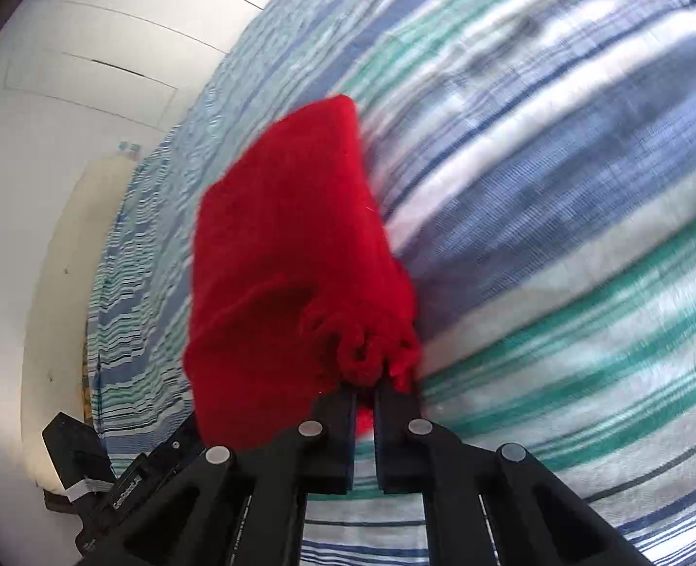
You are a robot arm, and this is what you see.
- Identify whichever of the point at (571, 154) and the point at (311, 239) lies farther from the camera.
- The point at (311, 239).
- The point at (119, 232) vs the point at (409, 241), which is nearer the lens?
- The point at (409, 241).
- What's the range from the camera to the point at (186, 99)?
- 159.6 cm.
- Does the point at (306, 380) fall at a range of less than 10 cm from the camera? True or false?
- False.
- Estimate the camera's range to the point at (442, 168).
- 11.2 cm.
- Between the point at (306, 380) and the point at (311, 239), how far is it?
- 6.4 cm.
